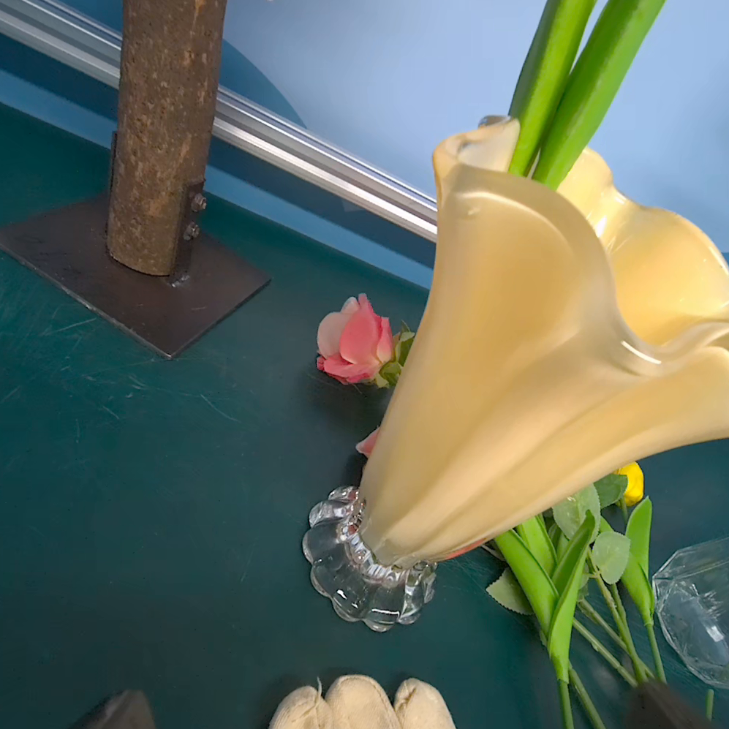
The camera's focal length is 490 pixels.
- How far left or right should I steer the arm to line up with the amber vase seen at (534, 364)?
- Around 43 mm to the right.
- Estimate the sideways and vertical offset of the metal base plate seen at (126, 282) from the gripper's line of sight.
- About 186 mm to the left and 6 mm up.
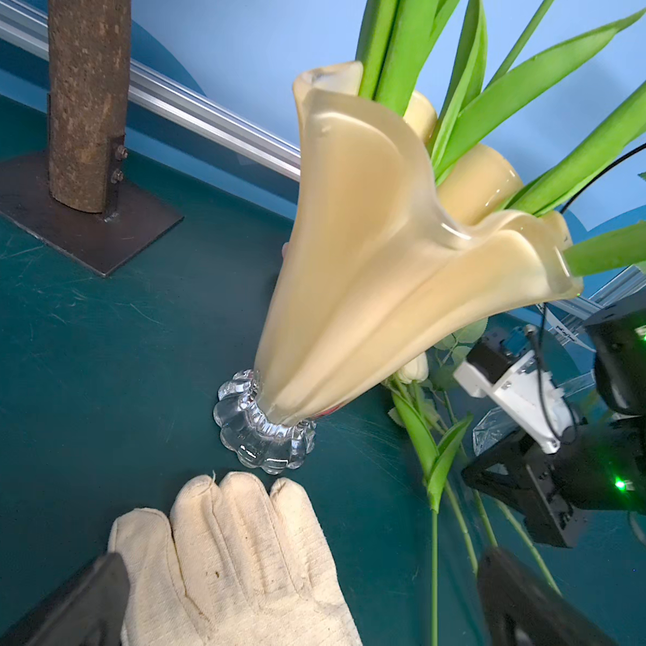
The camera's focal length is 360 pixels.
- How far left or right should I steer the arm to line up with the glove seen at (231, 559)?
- Around 45 mm to the left.
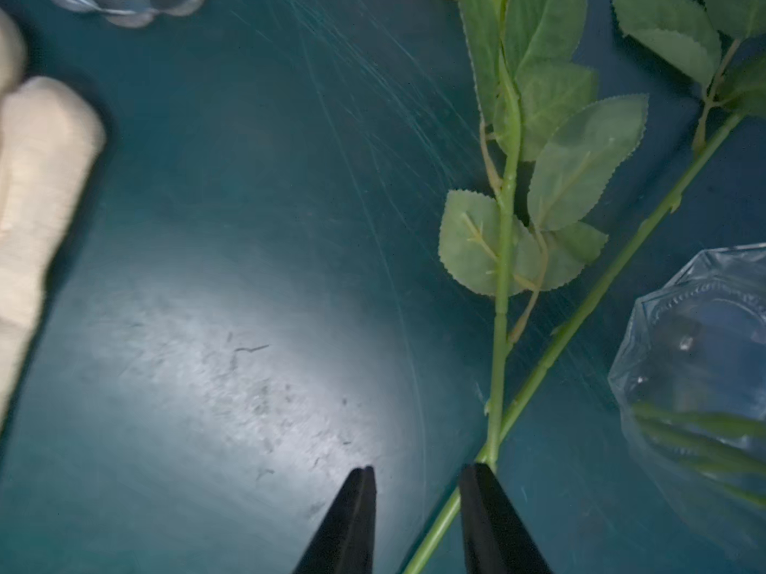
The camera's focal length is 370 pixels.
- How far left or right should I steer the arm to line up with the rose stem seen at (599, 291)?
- Around 84 mm to the right.
